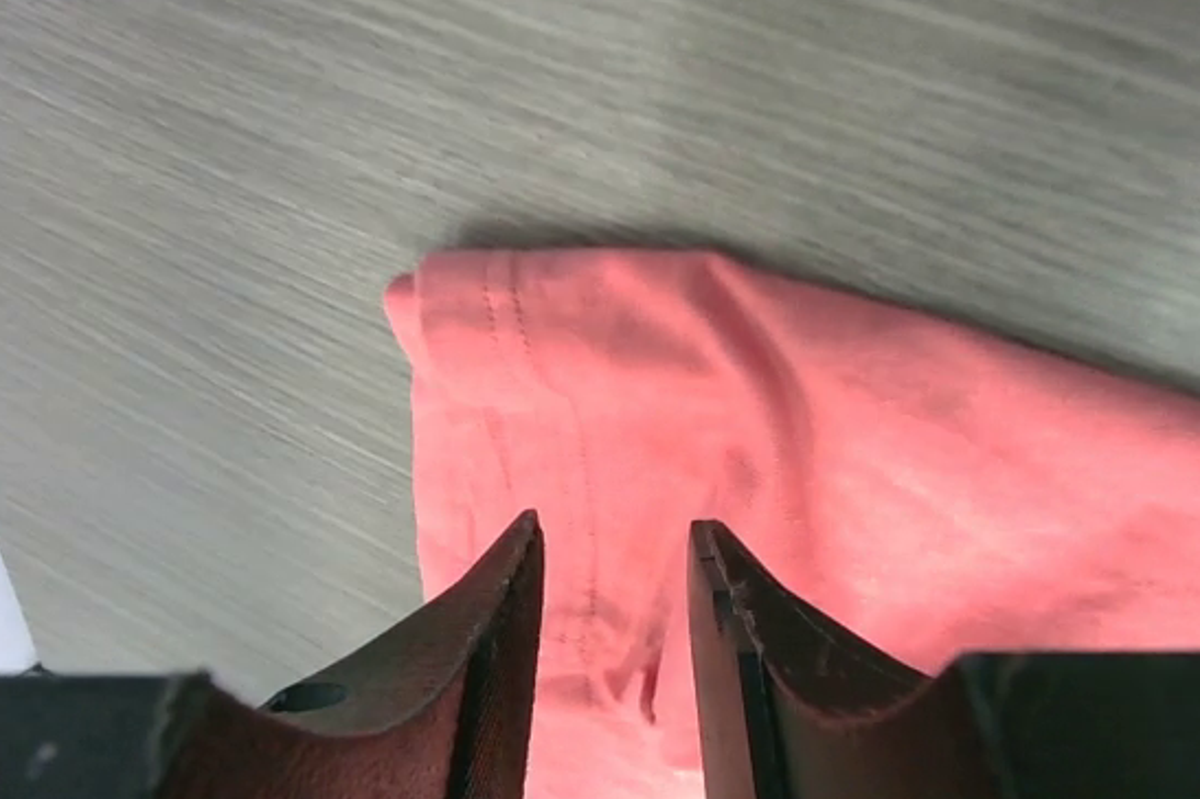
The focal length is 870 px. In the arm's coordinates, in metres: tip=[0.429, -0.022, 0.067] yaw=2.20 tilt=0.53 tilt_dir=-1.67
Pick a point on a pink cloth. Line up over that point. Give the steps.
Pink cloth: pixel (957, 488)
Going straight down, the gripper lands at: (697, 427)
Error right in the image ≈ 0.052 m
Error up in the image ≈ -0.005 m
Image right, in the arm's axes = (cos(yaw), sin(yaw)) = (cos(2.20), sin(2.20)) = (-0.589, 0.808)
Image up, in the arm's axes = (-sin(yaw), cos(yaw)) = (-0.808, -0.589)
Move = error right * image right + error up * image up = 0.052 * (-0.589, 0.808) + (-0.005) * (-0.808, -0.589) = (-0.027, 0.045) m
New position = tip + move = (0.429, -0.022) + (-0.027, 0.045) = (0.402, 0.023) m
Length of the move = sqrt((-0.027)^2 + 0.045^2) = 0.052 m
Lined up already (within 0.02 m)? 0.052 >= 0.02, so no
